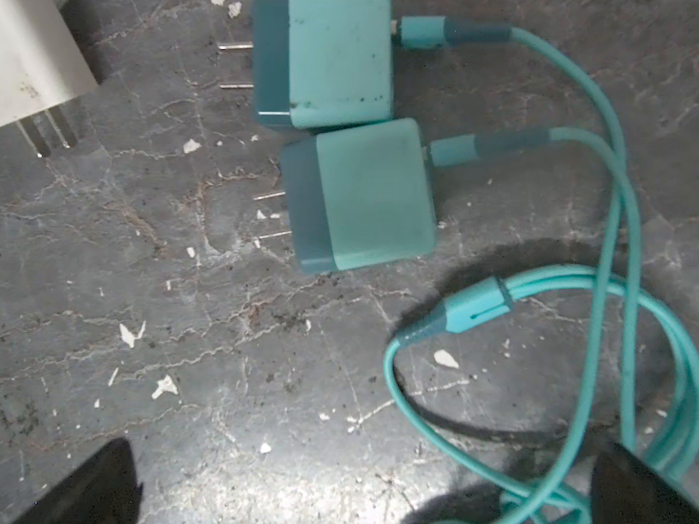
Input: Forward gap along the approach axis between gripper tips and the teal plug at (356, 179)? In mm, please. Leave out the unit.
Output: 69
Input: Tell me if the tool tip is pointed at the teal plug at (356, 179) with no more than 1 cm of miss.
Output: No.
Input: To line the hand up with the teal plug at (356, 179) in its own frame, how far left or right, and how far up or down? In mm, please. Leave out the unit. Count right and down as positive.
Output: (-2, -28)
